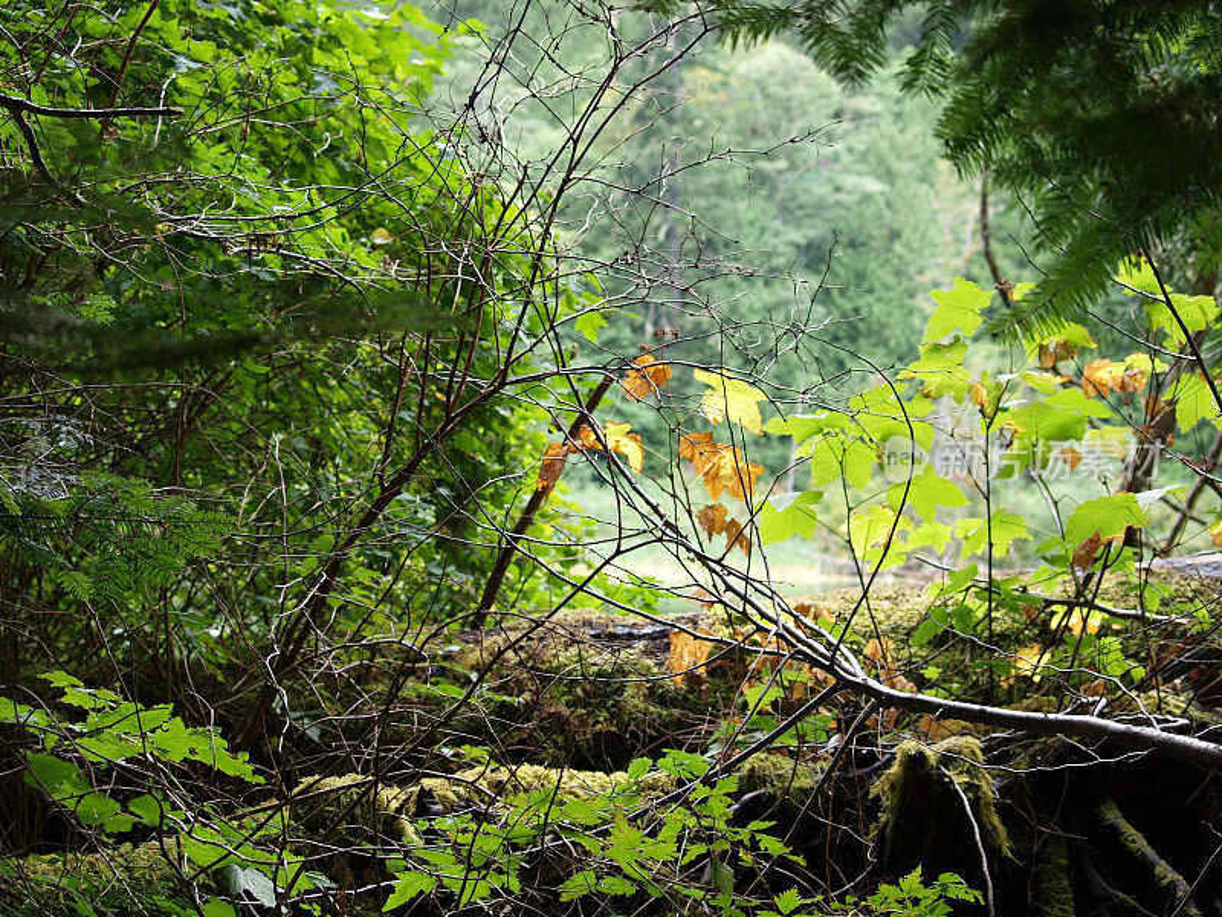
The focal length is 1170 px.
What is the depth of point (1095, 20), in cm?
115.1
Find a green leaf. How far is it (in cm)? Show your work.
Position in the image: (807, 425)
Opposite edges: (764, 430), (848, 421)
Size in pixels = sqrt((848 - 764)^2 + (430 - 421)^2) = 84 px
Real size ≈ 11.7 cm
Distance = focal length * real size / size in pixels = 1170 * 11.7 / 84 = 163.0 cm
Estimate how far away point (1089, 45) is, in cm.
116.2
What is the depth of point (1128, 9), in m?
1.130
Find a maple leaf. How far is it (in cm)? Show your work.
Position in the image: (720, 465)
Opposite edges: (682, 439), (753, 489)
Size in pixels = sqrt((753 - 682)^2 + (489 - 439)^2) = 87 px
Real size ≈ 12.8 cm
Distance = focal length * real size / size in pixels = 1170 * 12.8 / 87 = 172.1 cm
